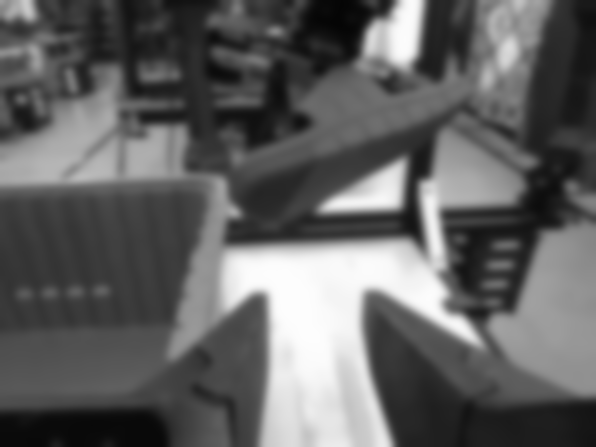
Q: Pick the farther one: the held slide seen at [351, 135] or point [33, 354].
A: Point [33, 354].
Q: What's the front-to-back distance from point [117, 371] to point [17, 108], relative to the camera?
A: 3670 millimeters.
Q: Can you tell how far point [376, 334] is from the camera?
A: 95 millimeters.
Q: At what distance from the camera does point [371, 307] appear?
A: 100 millimeters.
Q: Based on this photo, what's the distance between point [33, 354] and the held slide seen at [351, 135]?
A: 460 millimeters.
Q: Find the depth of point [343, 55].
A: 327 millimeters.
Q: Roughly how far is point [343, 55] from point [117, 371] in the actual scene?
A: 404 millimeters.
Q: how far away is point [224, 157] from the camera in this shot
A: 696 millimeters.
